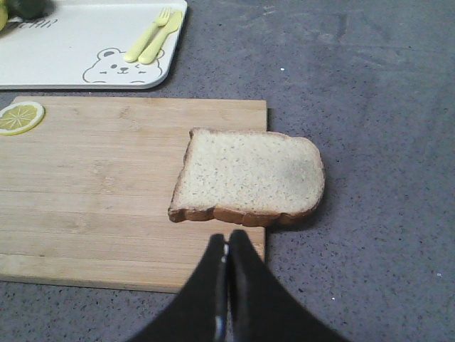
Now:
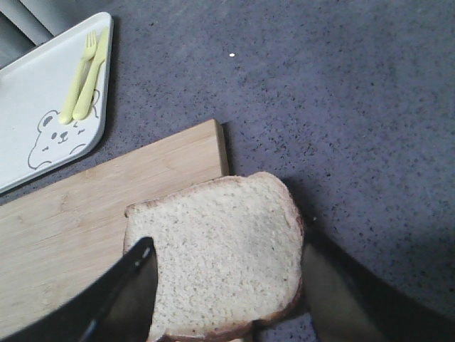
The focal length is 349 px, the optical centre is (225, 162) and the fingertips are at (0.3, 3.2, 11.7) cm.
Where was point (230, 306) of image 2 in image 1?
[267, 202]
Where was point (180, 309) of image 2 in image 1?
[228, 196]
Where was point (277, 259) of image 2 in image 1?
[304, 186]
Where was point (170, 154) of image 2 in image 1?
[226, 111]
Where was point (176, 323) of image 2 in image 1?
[225, 202]
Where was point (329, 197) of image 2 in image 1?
[335, 173]
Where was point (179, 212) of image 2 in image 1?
[236, 142]
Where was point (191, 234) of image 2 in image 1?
[244, 157]
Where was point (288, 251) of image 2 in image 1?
[313, 184]
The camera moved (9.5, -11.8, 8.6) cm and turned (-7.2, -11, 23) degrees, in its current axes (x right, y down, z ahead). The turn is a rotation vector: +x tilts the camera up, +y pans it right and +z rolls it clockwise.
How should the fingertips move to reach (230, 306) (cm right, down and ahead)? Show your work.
Same point in image 1: (267, 202)
Lens distortion: small
Corrected for the turn = (267, 202) rotated by (7.2, 11, -23) degrees = (340, 126)
Parallax in y = 126 - 306 = -180 px
Pixels from centre = 126 - 162 = -36 px
Depth = (focal length * move down - pixels from centre * move ahead) / parallax = (349 * (-11.8) - (-36) * 8.6) / (-180) = (-4118.2 - (-309.6)) / (-180) = -3808.6 / (-180) = 21.2 cm
Right of the camera = (x - centre x) * depth / focal length = (230 - 225) * 21.2 / 349 = 0.3 cm
Down from the camera = (y - centre y) * depth / focal length = (306 - 162) * 21.2 / 349 = 8.7 cm
From the fingertips = (right, down, depth) - fingertips = (0.3, 8.7, 21.2) - (0.3, 3.2, 11.7) = (0.0, 5.5, 9.5) cm
Between the fingers? no
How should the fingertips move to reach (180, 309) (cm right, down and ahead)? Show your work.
Same point in image 1: (228, 196)
Lens distortion: small
Corrected for the turn = (228, 196) rotated by (7.2, 11, -23) degrees = (299, 136)
Parallax in y = 136 - 309 = -173 px
Pixels from centre = 136 - 162 = -26 px
Depth = (focal length * move down - pixels from centre * move ahead) / parallax = (349 * (-11.8) - (-26) * 8.6) / (-173) = (-4118.2 - (-223.6)) / (-173) = -3894.6 / (-173) = 22.5 cm
Right of the camera = (x - centre x) * depth / focal length = (180 - 225) * 22.5 / 349 = -2.9 cm
Down from the camera = (y - centre y) * depth / focal length = (309 - 162) * 22.5 / 349 = 9.5 cm
From the fingertips = (right, down, depth) - fingertips = (-2.9, 9.5, 22.5) - (0.3, 3.2, 11.7) = (-3.2, 6.3, 10.8) cm
Between the fingers? no
